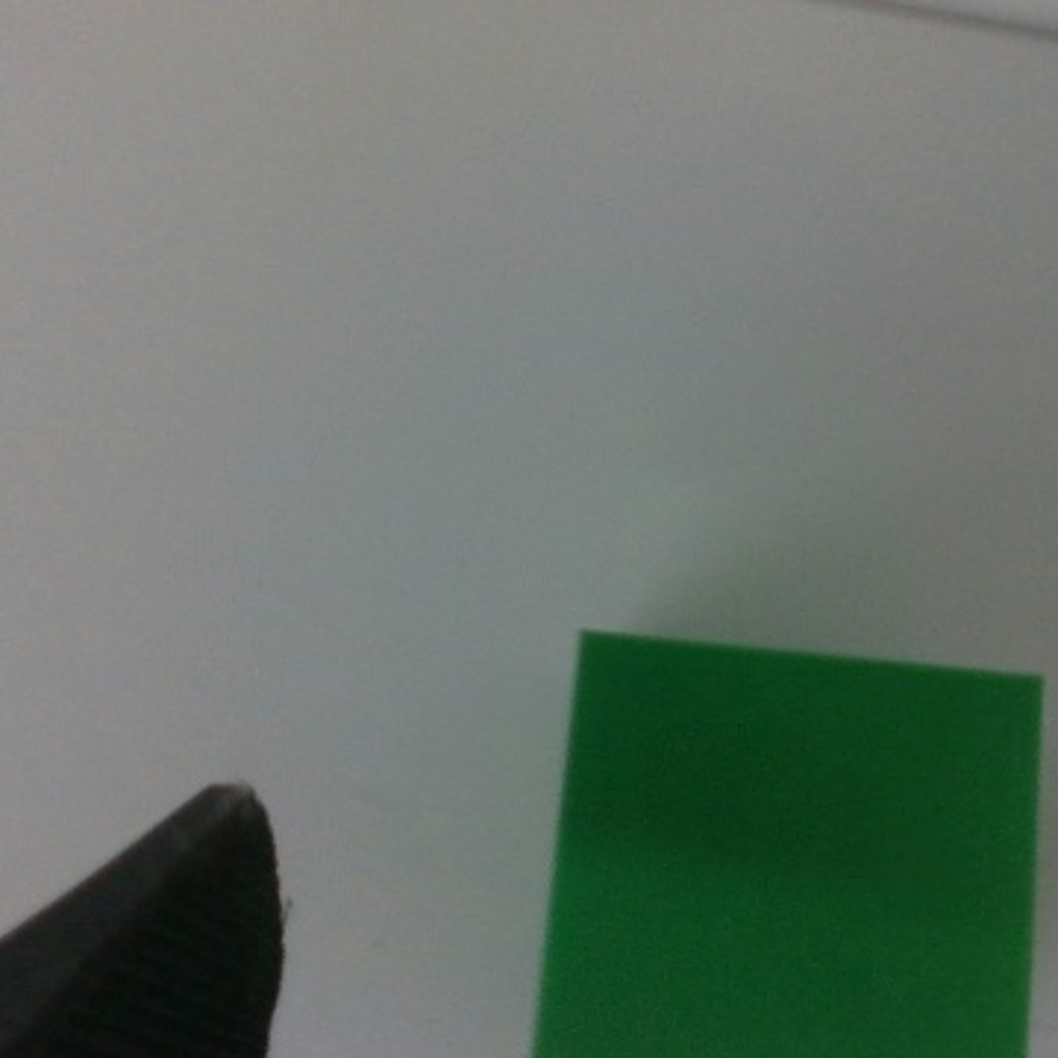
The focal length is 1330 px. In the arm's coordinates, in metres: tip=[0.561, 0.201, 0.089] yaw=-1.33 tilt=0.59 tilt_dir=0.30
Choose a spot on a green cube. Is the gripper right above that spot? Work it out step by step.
Green cube: at (797, 865)
Where the gripper would land: (684, 878)
Error right in the image ≈ 0.012 m
Error up in the image ≈ 0.001 m
Image right, in the arm's axes = (cos(yaw), sin(yaw)) = (cos(-1.33), sin(-1.33)) = (0.238, -0.971)
Image up, in the arm's axes = (-sin(yaw), cos(yaw)) = (0.971, 0.238)
Move = error right × image right + error up × image up = 0.012 × (0.238, -0.971) + 0.001 × (0.971, 0.238) = (0.004, -0.011) m
Goal = tip + move = (0.561, 0.201) + (0.004, -0.011) = (0.565, 0.190) m
Distance to move = √(0.004² + (-0.011)²) = 0.012 m
Lined up (within 0.02 m)? 0.012 < 0.02, so yes
